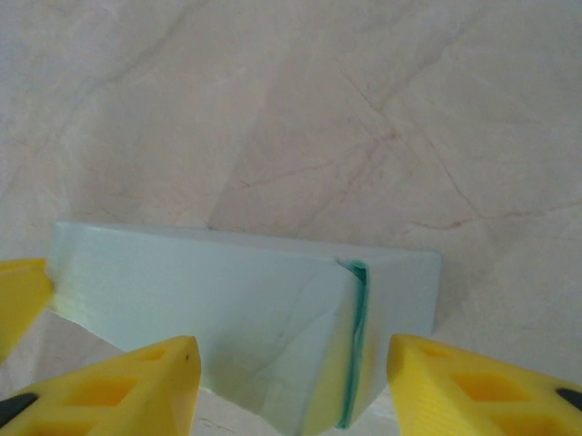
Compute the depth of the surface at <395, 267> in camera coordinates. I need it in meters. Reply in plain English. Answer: I'd estimate 0.108 meters.
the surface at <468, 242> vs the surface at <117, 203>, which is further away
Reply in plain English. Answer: My answer is the surface at <117, 203>.
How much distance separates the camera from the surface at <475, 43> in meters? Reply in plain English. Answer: 0.164 meters or so.
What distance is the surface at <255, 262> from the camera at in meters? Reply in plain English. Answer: Looks like 0.104 meters.
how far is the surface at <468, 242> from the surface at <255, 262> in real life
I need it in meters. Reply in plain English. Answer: About 0.109 meters apart.
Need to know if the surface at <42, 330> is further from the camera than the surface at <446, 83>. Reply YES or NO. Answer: YES.
